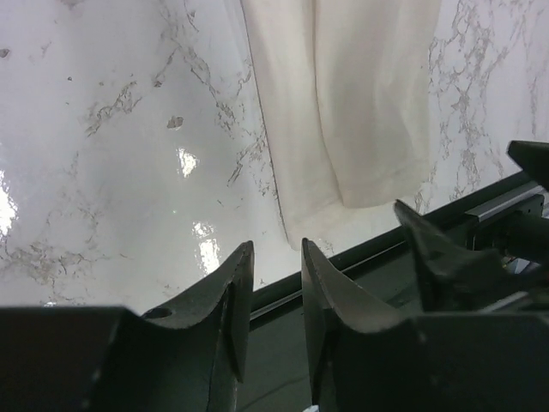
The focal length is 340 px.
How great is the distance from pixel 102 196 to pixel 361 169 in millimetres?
201

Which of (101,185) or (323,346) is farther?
(101,185)

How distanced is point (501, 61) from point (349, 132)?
10.00 inches

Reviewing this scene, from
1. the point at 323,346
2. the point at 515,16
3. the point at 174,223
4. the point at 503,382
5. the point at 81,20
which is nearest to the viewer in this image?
the point at 503,382

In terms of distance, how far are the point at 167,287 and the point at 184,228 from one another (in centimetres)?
4.3

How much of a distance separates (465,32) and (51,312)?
0.42 meters

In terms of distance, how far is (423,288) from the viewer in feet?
0.71

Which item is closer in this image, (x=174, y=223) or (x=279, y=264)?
(x=174, y=223)

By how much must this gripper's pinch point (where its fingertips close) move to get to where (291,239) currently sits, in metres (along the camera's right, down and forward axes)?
(0.011, 0.008, 0.130)

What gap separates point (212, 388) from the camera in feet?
0.22

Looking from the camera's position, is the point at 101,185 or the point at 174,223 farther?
the point at 174,223

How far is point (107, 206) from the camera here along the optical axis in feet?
0.66

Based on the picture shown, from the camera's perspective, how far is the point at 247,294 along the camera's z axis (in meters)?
0.12

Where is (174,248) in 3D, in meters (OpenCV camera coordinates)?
(-0.071, 0.028, 0.228)

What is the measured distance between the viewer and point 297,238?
28.3 centimetres

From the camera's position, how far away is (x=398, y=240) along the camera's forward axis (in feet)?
1.19

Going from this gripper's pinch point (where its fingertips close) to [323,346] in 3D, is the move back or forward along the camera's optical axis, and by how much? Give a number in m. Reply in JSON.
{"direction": "back", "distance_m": 0.078}

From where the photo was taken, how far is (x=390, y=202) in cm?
33.7

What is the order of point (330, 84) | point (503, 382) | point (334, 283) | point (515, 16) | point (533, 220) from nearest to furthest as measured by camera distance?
point (503, 382) < point (334, 283) < point (330, 84) < point (515, 16) < point (533, 220)

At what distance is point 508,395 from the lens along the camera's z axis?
29 mm

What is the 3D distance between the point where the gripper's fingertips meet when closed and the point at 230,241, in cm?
10.7

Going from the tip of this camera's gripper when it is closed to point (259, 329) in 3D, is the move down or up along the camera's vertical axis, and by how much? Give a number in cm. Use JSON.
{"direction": "down", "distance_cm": 8.3}

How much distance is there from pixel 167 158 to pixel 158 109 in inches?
1.18

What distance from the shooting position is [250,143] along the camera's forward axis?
0.791 feet

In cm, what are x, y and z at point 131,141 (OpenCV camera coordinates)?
(-8.8, -3.9, 19.9)

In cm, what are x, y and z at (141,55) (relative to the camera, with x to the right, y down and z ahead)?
(-8.0, -8.7, 19.2)

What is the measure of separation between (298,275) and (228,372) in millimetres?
217
